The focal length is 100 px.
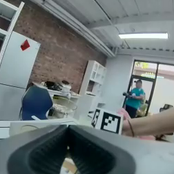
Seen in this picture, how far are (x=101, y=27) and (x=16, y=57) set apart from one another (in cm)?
243.1

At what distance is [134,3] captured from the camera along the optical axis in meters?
1.77

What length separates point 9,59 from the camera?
1277 millimetres

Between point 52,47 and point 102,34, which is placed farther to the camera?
point 102,34

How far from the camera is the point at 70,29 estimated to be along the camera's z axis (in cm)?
277.9

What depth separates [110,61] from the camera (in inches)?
178.97

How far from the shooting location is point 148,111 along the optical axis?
3.77m

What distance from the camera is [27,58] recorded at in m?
1.49

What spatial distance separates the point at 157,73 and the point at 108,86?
6.414 ft

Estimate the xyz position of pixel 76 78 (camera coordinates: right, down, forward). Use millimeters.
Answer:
(-348, -283, 3419)

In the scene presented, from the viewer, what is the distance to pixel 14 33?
3.956ft

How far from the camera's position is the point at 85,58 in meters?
3.57

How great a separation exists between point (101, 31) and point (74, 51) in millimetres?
1173

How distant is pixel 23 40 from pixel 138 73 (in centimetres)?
412.2

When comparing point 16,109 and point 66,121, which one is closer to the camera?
point 66,121

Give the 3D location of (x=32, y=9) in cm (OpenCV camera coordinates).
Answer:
(-118.5, -179.1, 177.0)

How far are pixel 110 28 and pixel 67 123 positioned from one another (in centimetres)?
320.0

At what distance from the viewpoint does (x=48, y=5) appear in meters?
1.78

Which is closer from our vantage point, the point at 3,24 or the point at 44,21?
the point at 3,24

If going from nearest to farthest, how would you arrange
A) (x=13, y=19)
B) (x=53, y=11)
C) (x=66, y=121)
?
1. (x=66, y=121)
2. (x=13, y=19)
3. (x=53, y=11)

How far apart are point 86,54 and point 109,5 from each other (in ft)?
5.97

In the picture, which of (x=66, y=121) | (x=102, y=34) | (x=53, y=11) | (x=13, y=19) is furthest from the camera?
(x=102, y=34)

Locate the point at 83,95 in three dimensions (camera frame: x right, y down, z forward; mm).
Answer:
(-117, 279, 3364)
